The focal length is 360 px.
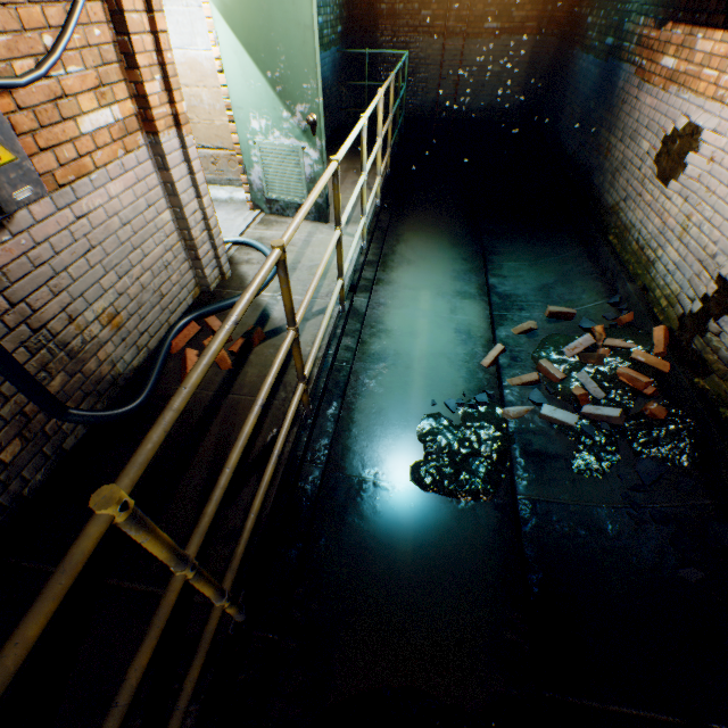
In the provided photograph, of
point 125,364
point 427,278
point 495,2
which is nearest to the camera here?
point 125,364

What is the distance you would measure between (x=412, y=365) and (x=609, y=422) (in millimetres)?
1987

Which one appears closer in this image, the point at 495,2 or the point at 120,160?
the point at 120,160

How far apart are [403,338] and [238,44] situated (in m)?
3.46

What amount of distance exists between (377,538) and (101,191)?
123 inches

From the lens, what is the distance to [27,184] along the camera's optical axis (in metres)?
1.72

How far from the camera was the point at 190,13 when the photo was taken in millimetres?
3770

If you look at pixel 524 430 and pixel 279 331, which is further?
pixel 524 430

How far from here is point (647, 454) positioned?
3061 millimetres

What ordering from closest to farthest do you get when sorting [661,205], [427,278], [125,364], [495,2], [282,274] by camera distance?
[282,274] < [125,364] < [661,205] < [427,278] < [495,2]

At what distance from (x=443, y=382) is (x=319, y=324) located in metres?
1.64

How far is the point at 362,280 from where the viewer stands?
5.27 m

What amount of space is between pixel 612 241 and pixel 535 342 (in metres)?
1.94

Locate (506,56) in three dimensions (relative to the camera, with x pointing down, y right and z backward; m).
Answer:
(-7.09, 3.29, -8.38)

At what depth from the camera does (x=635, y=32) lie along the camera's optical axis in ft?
15.7

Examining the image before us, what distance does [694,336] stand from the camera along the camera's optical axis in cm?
321

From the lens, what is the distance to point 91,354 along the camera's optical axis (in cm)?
242

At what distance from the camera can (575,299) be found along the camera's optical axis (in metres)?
4.65

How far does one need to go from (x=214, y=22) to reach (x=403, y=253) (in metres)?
3.62

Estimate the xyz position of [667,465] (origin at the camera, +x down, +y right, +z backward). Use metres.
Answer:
(0.82, 2.45, -2.94)

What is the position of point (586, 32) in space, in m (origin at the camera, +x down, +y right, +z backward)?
(-5.97, 4.01, -6.56)

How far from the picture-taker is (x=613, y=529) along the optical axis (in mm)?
2793

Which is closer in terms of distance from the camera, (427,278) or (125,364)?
(125,364)
